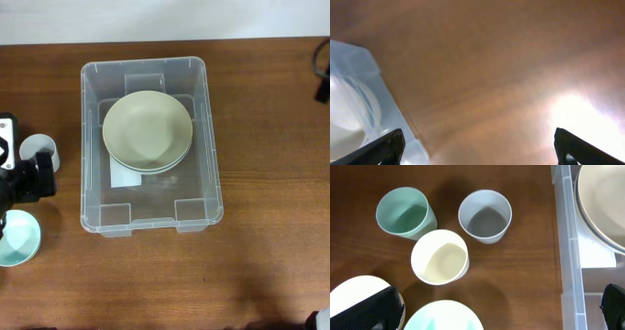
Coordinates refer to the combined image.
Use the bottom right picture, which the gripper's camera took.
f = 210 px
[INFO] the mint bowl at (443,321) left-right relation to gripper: left
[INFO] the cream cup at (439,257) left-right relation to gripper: left
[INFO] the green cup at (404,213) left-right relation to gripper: left
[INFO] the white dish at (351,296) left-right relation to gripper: left
